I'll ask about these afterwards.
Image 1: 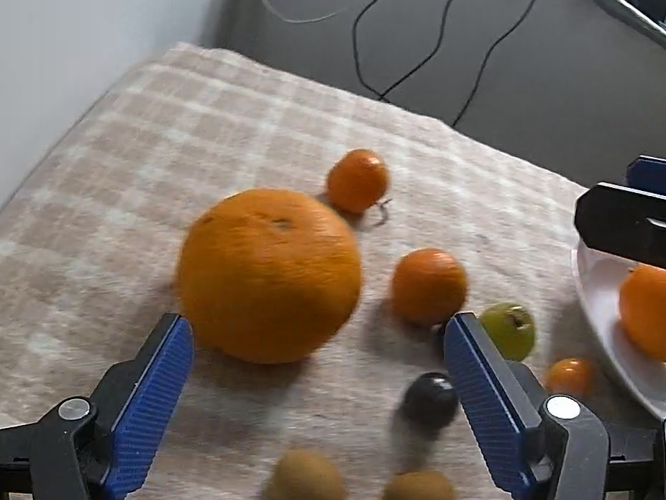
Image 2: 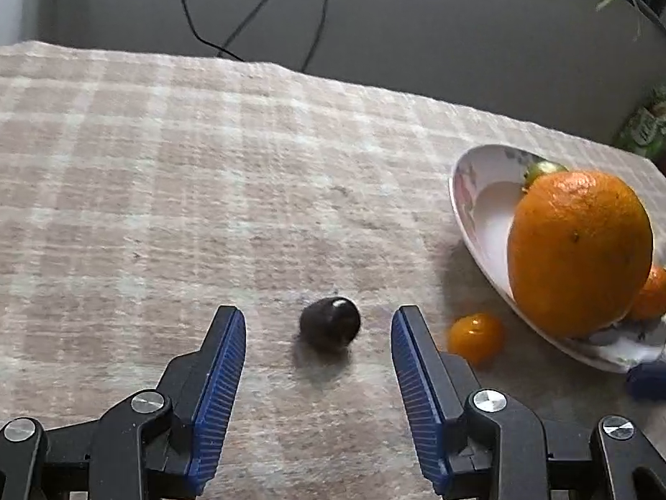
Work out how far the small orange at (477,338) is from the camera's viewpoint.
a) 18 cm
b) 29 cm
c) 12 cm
a) 18 cm
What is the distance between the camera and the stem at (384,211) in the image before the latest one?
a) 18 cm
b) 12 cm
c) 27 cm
c) 27 cm
